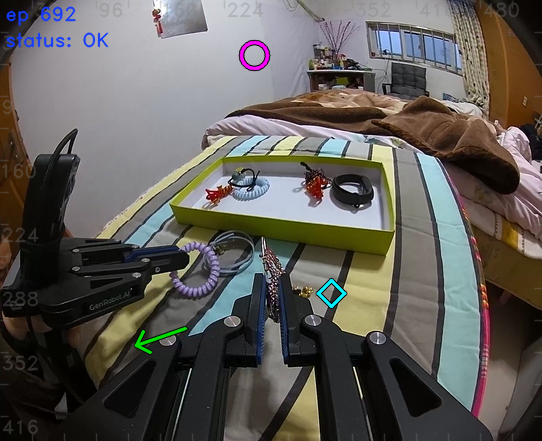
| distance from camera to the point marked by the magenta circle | 55 inches |
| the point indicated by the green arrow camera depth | 6 inches |
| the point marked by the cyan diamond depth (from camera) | 7 inches |
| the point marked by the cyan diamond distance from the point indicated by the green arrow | 8 inches |
